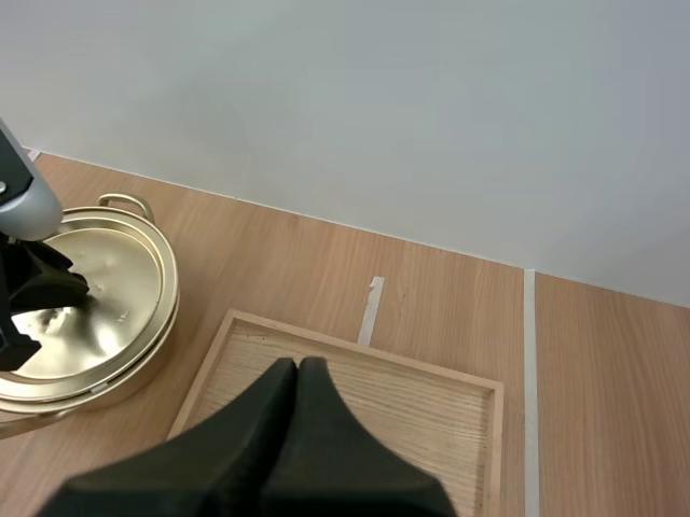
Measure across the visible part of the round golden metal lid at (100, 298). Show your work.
Real size ≈ 16.6 cm
Endpoints: (57, 398), (136, 215)
Size in the image = √((136 - 57)² + (398 - 215)²) = 199 px
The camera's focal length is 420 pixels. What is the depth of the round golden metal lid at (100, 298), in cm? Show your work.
Distance from the camera = focal length × real size / size in the image = 420 × 16.6 / 199 = 35.0 cm
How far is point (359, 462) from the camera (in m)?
0.061
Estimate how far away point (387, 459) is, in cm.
6.3
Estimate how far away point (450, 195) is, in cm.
41.4
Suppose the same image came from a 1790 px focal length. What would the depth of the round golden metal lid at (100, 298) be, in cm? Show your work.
Distance from the camera = focal length × real size / size in the image = 1790 × 16.6 / 199 = 149.3 cm
